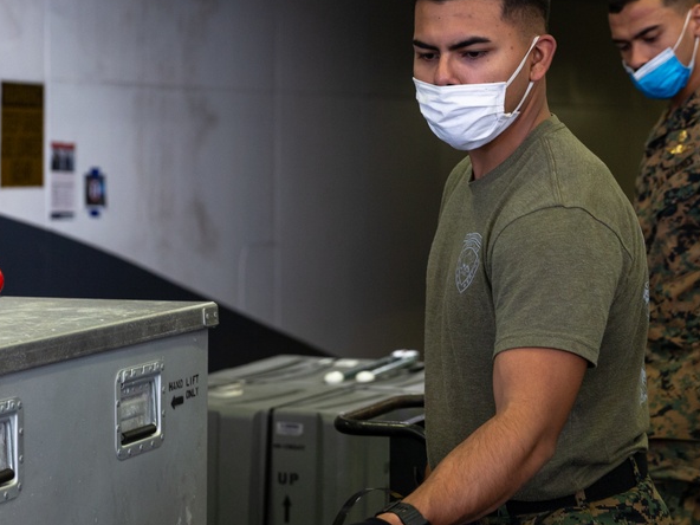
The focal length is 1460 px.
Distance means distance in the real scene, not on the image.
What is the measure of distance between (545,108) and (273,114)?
5759 millimetres

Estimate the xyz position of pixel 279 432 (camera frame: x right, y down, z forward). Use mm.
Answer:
(-170, 410, 3518)

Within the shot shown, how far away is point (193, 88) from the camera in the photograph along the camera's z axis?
23.0 ft

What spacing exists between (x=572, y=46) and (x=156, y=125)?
129 inches

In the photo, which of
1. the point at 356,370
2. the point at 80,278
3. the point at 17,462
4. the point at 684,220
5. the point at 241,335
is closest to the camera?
the point at 17,462

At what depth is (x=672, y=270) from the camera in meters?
3.17

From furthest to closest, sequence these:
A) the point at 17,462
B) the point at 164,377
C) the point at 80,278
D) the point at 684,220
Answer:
the point at 80,278, the point at 684,220, the point at 164,377, the point at 17,462

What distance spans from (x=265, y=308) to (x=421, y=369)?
3.56m

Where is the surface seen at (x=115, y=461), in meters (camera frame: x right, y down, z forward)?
(-0.33, 0.28, 2.07)

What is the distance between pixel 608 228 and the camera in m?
1.86

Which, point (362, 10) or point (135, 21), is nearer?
point (135, 21)

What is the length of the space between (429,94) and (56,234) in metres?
4.28

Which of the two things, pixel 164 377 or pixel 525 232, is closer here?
pixel 525 232

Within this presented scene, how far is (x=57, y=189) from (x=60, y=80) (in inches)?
17.8

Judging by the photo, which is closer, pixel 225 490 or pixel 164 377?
pixel 164 377

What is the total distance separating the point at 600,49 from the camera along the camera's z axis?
8991mm

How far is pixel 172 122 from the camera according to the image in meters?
6.85

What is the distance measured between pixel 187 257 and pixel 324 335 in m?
1.47

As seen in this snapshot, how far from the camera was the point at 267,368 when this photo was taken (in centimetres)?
426

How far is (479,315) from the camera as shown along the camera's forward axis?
1931 mm

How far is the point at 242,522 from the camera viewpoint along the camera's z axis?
354 cm

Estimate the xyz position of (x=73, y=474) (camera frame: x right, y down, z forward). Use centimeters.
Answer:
(-37, 29, 197)

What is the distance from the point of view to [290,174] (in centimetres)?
790
